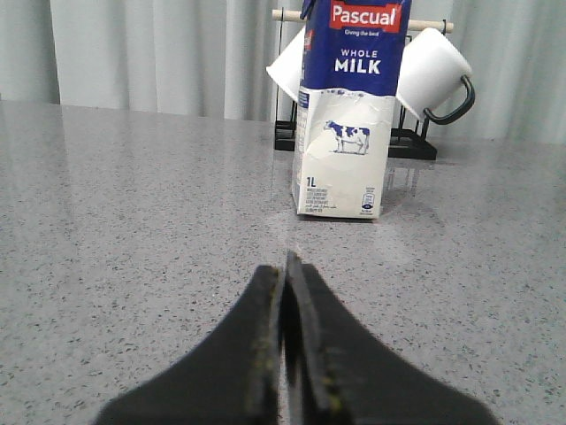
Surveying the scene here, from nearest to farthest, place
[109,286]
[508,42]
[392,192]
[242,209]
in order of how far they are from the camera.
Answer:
[109,286] < [242,209] < [392,192] < [508,42]

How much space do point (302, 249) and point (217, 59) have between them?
51.9 centimetres

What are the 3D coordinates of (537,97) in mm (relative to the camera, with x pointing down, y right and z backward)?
(-165, 441, -762)

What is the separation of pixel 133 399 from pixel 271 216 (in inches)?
13.00

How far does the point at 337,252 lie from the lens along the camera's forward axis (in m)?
0.333

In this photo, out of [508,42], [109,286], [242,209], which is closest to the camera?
[109,286]

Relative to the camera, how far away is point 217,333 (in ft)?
0.264

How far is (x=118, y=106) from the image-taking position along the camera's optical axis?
77.4cm

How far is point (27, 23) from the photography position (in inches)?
28.59

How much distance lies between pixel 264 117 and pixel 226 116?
68mm

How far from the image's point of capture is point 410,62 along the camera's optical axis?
0.539 m

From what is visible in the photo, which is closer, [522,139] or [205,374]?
[205,374]

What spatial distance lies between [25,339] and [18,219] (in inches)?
6.29

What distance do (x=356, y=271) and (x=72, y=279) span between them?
0.620 ft

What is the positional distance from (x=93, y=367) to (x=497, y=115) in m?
0.747

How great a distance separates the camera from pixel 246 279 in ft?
0.953

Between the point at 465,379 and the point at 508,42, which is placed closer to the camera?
the point at 465,379

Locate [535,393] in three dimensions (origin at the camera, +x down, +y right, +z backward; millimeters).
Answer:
(98, 123, -213)

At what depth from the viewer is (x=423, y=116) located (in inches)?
22.14

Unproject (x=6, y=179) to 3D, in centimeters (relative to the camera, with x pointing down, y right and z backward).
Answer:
(-1.3, -27.3, -43.1)

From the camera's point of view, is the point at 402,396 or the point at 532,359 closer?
the point at 402,396

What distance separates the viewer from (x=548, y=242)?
377 millimetres

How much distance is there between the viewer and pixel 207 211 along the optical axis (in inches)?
15.33
